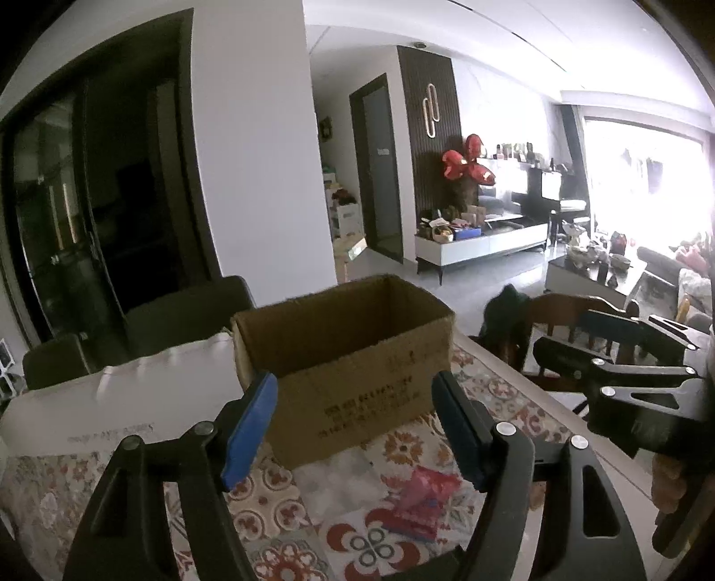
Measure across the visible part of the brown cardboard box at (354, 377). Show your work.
Physical size ≈ 20.5 cm
Endpoints: (330, 288), (371, 438)
Apparent size = √((371 − 330)² + (438 − 288)²) = 156 px
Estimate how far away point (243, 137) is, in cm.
103.5
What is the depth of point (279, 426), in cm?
24.7
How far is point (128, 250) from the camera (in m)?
1.106
